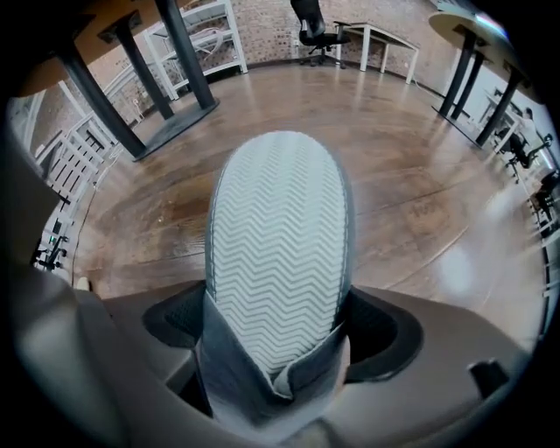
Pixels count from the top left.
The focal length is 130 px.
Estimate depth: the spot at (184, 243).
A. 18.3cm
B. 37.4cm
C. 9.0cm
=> A. 18.3cm
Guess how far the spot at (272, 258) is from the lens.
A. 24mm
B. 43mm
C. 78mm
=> C. 78mm
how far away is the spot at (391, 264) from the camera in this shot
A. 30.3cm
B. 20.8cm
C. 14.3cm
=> C. 14.3cm
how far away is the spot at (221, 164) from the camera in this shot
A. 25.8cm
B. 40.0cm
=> A. 25.8cm
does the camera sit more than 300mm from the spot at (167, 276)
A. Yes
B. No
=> B. No
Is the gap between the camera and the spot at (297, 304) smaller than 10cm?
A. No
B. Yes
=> B. Yes
